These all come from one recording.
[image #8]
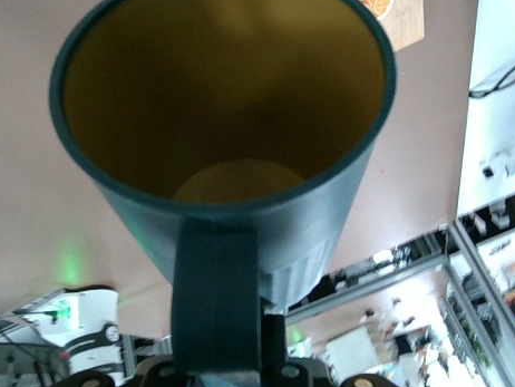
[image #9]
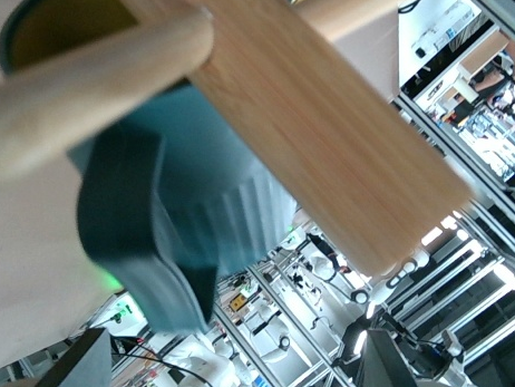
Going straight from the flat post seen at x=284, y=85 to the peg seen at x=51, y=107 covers 0.04 m.
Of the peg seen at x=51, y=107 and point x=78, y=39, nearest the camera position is the peg seen at x=51, y=107.
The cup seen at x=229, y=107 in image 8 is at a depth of 0.16 m.
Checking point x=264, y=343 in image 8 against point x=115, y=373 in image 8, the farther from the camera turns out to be point x=115, y=373 in image 8.
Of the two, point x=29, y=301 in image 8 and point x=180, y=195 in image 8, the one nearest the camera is point x=180, y=195 in image 8.
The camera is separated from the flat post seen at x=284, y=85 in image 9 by 0.08 m.
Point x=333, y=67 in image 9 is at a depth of 0.08 m.
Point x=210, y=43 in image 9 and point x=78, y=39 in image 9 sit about 0.07 m from each other.
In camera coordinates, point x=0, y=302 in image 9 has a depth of 0.70 m.
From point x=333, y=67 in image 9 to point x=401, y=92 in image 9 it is 1.82 m.
